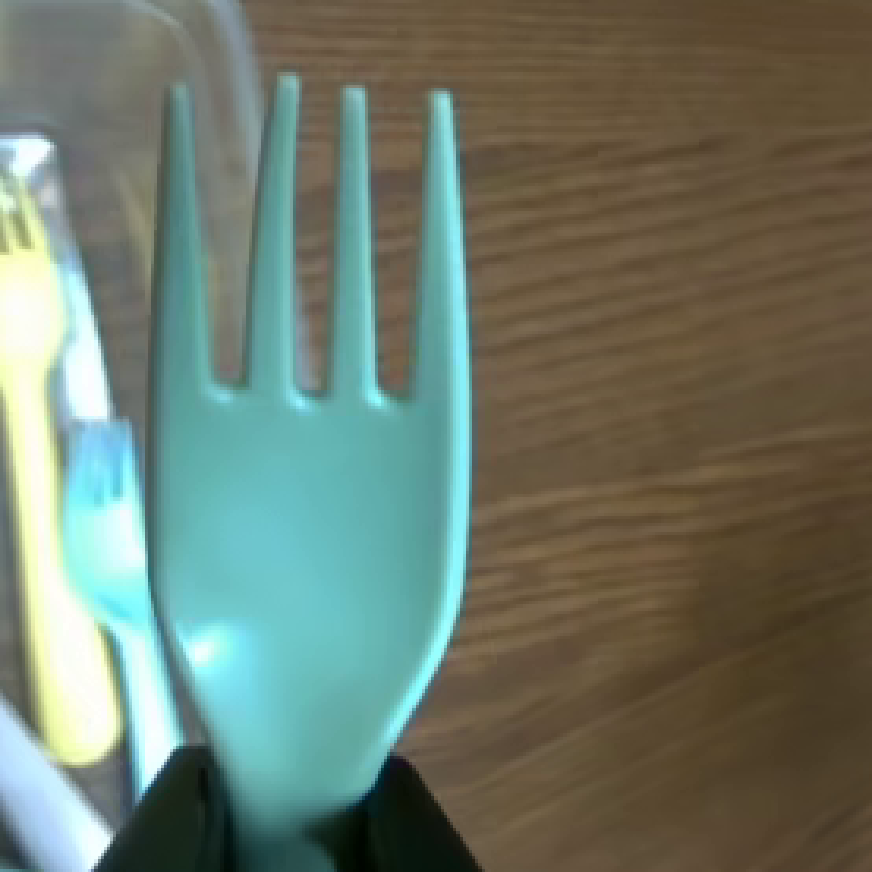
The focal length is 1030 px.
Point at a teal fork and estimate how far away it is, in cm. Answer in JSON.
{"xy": [306, 480], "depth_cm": 8.6}
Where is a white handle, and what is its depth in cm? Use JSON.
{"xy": [61, 832], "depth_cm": 28.1}
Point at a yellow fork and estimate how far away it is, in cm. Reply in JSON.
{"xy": [4, 272], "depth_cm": 26.6}
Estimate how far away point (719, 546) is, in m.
0.398
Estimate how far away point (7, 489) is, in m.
0.275
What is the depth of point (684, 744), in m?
0.391
